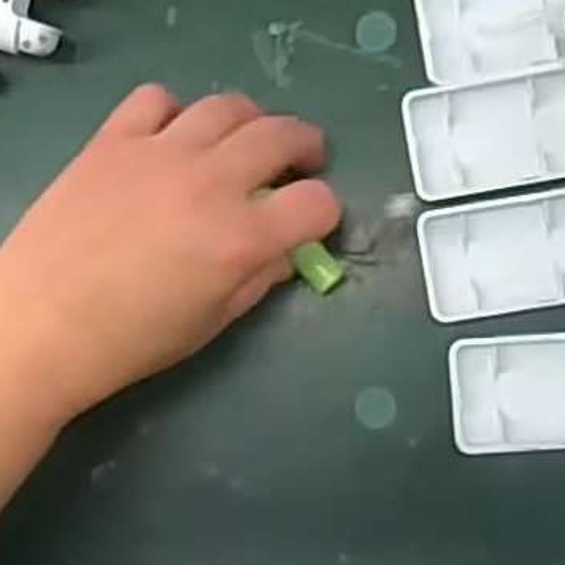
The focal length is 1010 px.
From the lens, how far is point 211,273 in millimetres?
347

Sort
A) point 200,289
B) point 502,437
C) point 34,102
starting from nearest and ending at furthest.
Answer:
point 200,289, point 502,437, point 34,102

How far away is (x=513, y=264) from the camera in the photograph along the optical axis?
41.4 cm

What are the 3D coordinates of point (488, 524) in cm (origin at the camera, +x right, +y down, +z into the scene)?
(8.5, 10.0, 41.7)

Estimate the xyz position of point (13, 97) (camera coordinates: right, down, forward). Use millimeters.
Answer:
(-118, -81, 445)

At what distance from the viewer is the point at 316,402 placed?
1.388 ft

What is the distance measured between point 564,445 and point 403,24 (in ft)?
0.61

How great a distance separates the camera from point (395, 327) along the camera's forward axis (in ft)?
1.39

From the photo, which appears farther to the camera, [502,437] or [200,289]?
[502,437]

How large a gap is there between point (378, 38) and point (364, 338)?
128 millimetres

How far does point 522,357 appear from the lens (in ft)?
1.36

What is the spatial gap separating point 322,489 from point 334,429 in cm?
2.5

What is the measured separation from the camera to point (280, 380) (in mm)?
424

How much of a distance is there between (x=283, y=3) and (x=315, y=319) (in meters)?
0.14

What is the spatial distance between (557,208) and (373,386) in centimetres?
10.6

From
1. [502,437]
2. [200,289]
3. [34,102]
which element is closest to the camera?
[200,289]

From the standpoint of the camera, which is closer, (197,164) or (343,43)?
(197,164)

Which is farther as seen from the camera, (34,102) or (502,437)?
(34,102)

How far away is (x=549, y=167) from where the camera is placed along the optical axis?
409 mm

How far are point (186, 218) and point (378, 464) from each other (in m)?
0.14

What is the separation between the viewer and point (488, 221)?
0.42m

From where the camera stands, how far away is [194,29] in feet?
1.44

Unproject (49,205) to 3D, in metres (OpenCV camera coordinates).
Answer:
(-0.081, -0.027, 0.355)
